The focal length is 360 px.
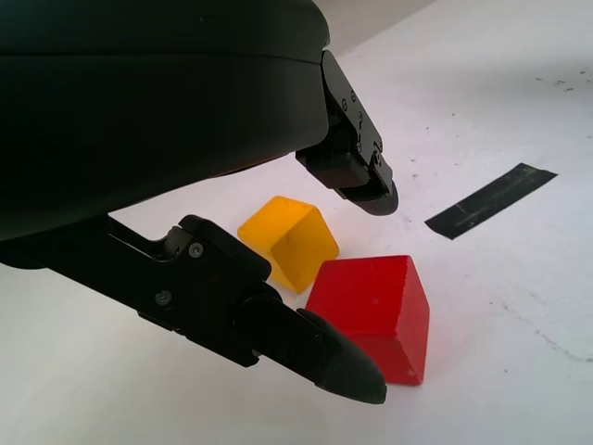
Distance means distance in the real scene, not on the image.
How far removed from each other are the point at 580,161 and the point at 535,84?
4.65 inches

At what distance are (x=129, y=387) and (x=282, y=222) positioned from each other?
0.529 ft

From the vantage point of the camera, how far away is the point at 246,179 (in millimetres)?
413

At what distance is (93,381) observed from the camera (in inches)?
10.82

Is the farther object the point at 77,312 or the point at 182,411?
the point at 77,312

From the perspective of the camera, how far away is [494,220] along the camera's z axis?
0.23 meters

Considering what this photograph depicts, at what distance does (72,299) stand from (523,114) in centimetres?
45.9

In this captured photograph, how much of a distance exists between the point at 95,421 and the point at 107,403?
12 millimetres

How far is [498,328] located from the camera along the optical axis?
0.581ft

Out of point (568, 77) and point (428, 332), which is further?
point (568, 77)

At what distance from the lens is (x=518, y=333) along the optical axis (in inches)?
6.75

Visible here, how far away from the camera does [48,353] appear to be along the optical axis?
1.059 feet

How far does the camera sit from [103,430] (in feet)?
0.78

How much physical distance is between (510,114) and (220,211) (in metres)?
0.28

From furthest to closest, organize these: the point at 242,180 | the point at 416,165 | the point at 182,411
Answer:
the point at 242,180 > the point at 416,165 > the point at 182,411

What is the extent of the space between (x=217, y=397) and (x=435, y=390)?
126mm

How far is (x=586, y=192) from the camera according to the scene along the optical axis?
0.21 m

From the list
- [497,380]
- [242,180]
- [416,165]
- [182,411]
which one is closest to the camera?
[497,380]

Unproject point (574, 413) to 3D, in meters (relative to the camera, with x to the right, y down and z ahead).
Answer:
(0.108, 0.075, 0.140)

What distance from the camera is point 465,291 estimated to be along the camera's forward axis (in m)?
0.20

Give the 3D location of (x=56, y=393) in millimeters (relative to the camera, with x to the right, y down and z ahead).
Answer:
(-187, 136, 282)

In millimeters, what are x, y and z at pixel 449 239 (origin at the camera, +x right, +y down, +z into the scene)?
(98, 13, 232)

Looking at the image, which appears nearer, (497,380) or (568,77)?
(497,380)
